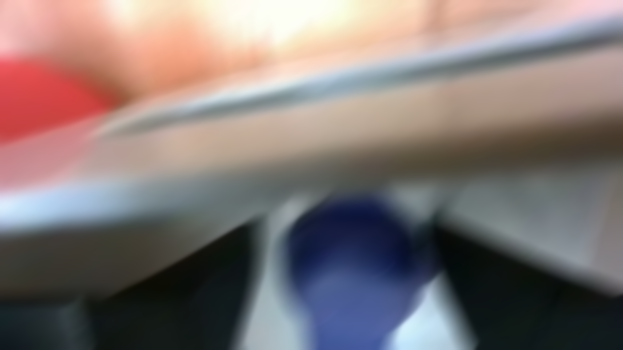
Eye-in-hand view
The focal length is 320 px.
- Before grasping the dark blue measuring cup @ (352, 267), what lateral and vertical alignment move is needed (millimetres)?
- 1 millimeter right, then 0 millimeters down
